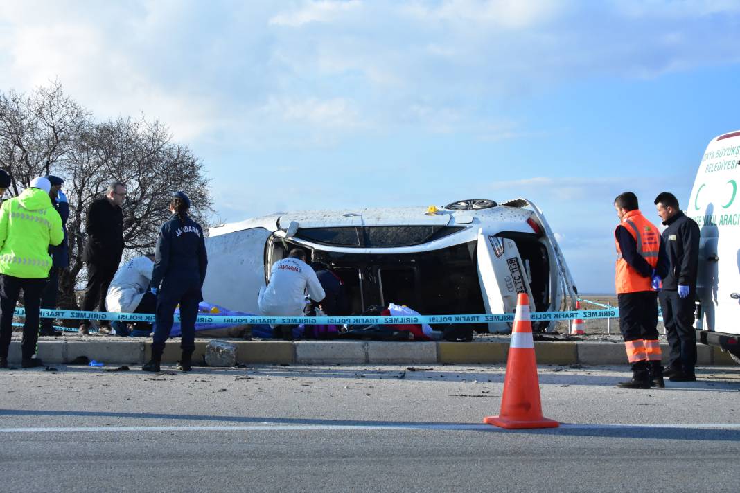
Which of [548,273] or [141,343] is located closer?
[141,343]

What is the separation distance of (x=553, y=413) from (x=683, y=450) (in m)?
1.18

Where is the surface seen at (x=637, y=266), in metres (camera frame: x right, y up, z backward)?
(2.30, -0.18, -6.57)

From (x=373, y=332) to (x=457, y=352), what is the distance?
1.27 m

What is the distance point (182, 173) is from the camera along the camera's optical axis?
83.6 ft

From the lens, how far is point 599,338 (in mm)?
10734

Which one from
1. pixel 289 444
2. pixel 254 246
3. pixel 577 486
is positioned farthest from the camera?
pixel 254 246

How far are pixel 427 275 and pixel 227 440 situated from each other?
5885mm

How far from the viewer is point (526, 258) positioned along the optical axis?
1025cm

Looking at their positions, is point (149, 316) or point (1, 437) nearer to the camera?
point (1, 437)

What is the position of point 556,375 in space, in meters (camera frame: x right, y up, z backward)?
(1.82, -1.26, -7.43)

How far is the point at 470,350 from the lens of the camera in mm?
8367

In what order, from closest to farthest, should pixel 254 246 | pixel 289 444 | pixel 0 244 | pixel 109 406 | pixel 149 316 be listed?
pixel 289 444
pixel 109 406
pixel 0 244
pixel 149 316
pixel 254 246

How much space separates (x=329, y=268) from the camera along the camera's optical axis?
10367 millimetres

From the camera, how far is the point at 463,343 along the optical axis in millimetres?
8414

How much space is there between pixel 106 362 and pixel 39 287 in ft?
3.79

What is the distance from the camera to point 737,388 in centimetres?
669

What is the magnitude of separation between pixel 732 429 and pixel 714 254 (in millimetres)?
2444

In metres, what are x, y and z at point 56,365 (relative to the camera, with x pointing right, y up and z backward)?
(-3.23, -1.23, -7.86)

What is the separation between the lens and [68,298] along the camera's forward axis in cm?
2208

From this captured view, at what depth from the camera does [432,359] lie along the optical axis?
8383 millimetres

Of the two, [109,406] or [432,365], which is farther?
[432,365]

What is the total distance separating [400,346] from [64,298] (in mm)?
16423
